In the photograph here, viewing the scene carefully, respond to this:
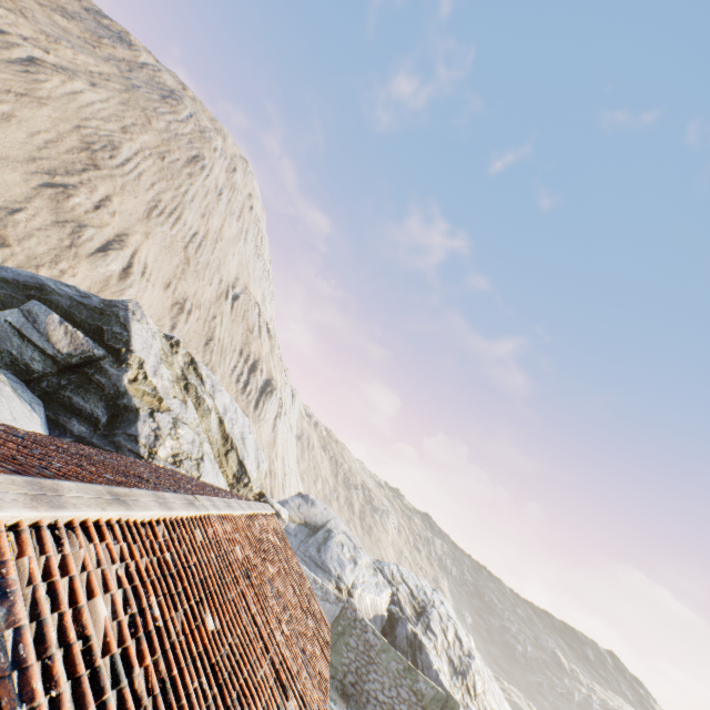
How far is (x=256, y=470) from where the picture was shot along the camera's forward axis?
2042 centimetres

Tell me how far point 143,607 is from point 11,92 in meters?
46.0

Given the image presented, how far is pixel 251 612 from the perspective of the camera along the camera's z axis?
5844 mm

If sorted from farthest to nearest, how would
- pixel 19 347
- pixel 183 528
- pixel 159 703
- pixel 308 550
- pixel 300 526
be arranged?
1. pixel 300 526
2. pixel 308 550
3. pixel 19 347
4. pixel 183 528
5. pixel 159 703

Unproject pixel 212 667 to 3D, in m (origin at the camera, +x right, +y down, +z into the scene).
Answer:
(-1.58, 3.46, 3.93)

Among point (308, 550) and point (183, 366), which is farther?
point (308, 550)

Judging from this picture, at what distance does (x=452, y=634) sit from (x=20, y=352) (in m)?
31.9

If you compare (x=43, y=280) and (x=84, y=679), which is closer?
(x=84, y=679)

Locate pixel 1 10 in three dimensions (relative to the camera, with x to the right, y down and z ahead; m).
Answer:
(-34.18, -33.32, 34.34)

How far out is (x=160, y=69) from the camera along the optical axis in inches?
2431

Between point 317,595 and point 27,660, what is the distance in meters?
19.6

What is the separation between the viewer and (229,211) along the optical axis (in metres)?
61.6

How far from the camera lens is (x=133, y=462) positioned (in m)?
10.1

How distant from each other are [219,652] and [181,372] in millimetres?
16178

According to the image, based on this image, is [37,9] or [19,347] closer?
[19,347]

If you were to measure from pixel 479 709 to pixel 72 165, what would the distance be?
177ft

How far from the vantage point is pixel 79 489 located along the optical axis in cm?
341

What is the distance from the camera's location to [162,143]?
48.8 m

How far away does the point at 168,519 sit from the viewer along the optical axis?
475 centimetres

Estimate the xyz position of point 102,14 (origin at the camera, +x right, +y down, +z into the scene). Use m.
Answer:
(-41.28, -55.61, 58.06)

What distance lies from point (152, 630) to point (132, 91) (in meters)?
66.5

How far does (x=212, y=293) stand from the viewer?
4806cm

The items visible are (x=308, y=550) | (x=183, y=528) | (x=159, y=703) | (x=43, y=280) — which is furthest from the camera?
(x=308, y=550)
